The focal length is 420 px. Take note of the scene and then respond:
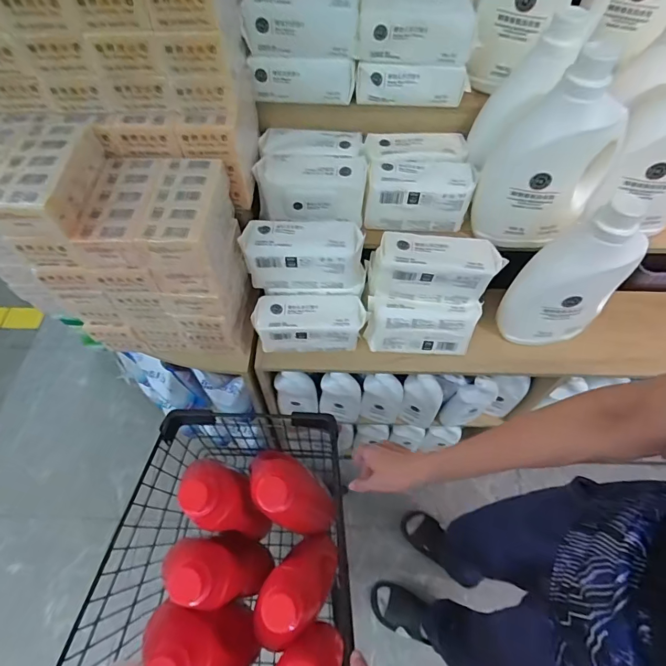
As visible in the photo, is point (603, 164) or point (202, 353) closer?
point (603, 164)

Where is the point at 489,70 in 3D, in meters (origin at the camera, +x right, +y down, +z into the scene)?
(0.277, -0.465, 0.739)

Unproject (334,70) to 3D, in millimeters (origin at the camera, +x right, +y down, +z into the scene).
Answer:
(3, -446, 707)

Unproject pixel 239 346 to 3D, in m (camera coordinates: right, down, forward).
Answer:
(-0.176, 0.025, 0.783)

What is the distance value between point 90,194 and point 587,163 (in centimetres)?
73.4

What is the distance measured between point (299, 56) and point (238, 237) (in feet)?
1.031

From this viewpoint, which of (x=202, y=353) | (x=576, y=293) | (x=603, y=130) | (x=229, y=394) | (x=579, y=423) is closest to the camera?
(x=579, y=423)

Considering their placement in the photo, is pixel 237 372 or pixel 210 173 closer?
pixel 210 173

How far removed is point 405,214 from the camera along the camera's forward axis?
76.0 cm

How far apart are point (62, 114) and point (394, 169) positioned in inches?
20.72

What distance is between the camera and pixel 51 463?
1.423 meters

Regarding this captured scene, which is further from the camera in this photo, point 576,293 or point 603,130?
point 576,293

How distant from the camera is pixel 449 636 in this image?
2.569ft

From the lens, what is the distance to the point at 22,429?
1.472m

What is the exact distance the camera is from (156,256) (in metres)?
0.569

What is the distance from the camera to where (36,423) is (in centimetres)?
149.4

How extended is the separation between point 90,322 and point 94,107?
0.338 metres

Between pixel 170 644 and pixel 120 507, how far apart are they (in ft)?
3.003

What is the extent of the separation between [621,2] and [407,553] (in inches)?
53.74

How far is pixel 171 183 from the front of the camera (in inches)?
23.75

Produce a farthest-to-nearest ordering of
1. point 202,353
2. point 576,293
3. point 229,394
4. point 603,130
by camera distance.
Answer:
point 229,394, point 202,353, point 576,293, point 603,130

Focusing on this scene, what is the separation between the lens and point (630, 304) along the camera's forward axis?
0.892m

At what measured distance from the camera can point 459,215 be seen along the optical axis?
2.492ft
